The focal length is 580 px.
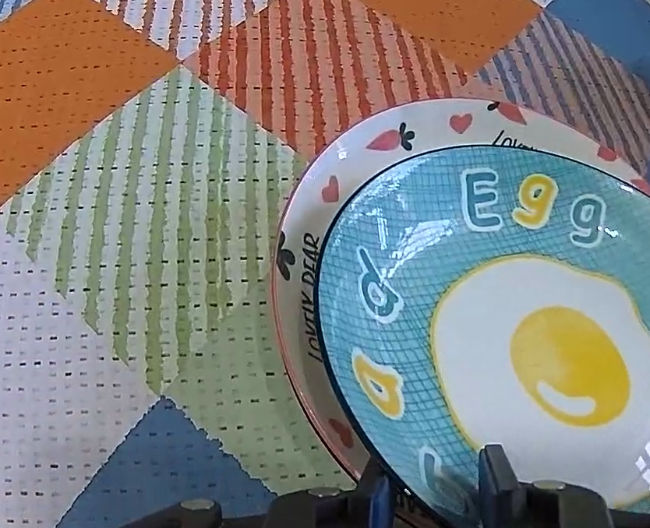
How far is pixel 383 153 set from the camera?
22.6 cm

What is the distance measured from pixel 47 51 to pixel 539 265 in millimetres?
280

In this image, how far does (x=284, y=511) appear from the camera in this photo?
0.296 ft

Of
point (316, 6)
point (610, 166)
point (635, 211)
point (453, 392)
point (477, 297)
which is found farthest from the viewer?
point (316, 6)

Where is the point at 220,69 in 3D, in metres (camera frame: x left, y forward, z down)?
(0.058, 0.295, -0.103)

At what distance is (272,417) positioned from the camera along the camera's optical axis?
0.697 feet

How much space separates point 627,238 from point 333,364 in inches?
5.86

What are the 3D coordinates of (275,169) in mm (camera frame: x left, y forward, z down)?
(24, 268, -44)

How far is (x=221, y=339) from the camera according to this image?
22.5cm

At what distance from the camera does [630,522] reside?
80 mm

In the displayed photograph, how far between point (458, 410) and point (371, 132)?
4.49 inches

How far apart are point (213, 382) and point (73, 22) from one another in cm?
23.1

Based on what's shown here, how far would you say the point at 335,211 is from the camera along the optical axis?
206 millimetres

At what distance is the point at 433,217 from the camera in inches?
8.39

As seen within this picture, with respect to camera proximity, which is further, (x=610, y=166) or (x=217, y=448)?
(x=610, y=166)

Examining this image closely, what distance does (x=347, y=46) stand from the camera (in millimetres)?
318

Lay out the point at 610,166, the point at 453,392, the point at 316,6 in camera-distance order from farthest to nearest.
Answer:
the point at 316,6, the point at 610,166, the point at 453,392

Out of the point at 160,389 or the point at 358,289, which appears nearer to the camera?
the point at 358,289

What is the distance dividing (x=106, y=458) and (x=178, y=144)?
0.144 meters

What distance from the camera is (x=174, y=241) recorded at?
0.795 ft

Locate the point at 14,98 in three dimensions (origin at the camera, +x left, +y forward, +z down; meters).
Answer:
(0.166, 0.267, -0.089)

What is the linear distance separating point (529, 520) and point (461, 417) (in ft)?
0.270

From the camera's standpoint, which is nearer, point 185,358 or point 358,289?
point 358,289
